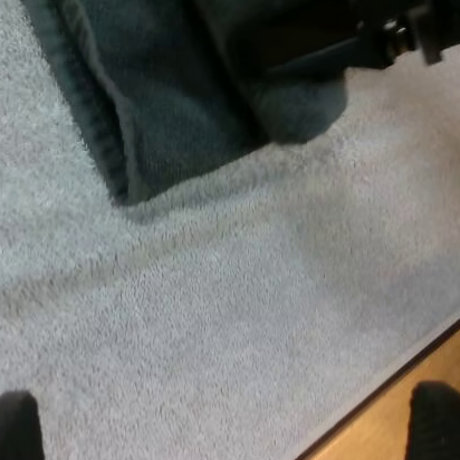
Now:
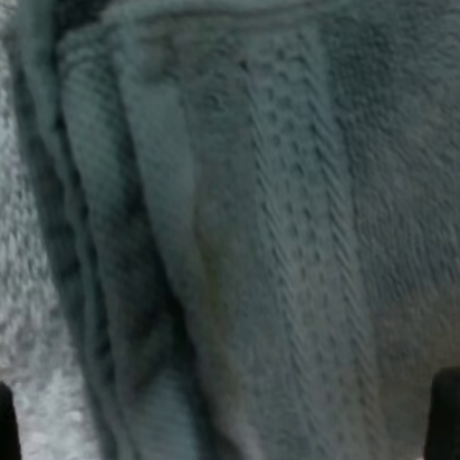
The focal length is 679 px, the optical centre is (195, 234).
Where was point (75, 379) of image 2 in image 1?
[66, 107]
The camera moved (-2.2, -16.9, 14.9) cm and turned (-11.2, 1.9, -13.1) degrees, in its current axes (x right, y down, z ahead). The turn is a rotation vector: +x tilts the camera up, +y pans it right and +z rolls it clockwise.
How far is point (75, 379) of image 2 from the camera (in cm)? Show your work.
Match in image 1: (66, 107)
Lens distortion: small
Without the rotation = (66, 107) rotated by (11.2, -1.9, 13.1) degrees = (84, -69)
Parallax in y = -69 - 379 = -448 px
Pixels from centre = -69 - 234 = -303 px
Depth = (focal length * move down - pixels from centre * move ahead) / parallax = (679 * (-16.9) - (-303) * 14.9) / (-448) = (-11475.1 - (-4514.7)) / (-448) = -6960.4 / (-448) = 15.5 cm
